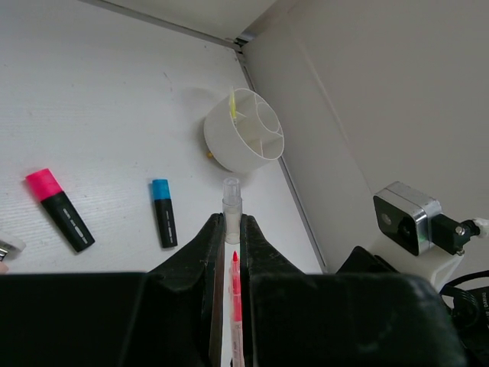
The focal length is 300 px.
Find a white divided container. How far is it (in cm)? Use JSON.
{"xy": [243, 145], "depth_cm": 51.4}
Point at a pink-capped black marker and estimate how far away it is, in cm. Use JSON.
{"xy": [44, 186], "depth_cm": 34.2}
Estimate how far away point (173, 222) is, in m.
0.453
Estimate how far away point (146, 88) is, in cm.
52.3
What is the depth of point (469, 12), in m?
0.551
